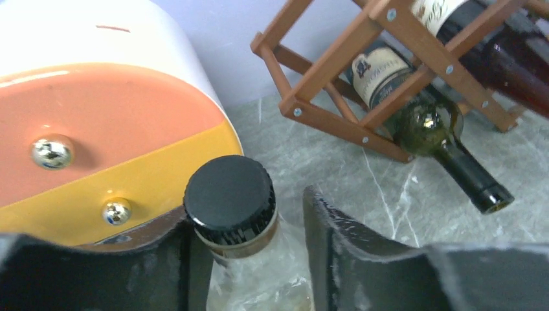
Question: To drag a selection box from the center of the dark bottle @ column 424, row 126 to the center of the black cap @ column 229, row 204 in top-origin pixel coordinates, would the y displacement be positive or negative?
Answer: positive

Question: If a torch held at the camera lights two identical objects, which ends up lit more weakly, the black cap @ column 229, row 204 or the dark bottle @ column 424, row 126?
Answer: the dark bottle

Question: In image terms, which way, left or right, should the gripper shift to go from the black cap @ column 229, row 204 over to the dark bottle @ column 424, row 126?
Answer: right

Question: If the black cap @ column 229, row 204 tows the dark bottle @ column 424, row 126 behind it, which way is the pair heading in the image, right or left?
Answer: left

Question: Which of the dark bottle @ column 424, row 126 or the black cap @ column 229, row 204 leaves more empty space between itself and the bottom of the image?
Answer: the dark bottle

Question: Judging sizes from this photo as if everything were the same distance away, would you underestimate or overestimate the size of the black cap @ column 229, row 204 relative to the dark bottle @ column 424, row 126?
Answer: overestimate

